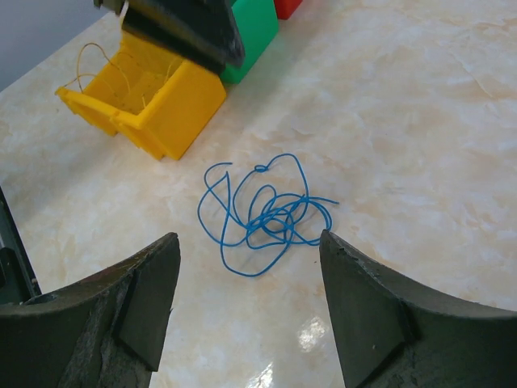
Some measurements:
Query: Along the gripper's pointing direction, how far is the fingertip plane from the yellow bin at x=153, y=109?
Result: 6.5 in
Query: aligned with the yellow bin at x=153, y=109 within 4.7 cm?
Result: nope
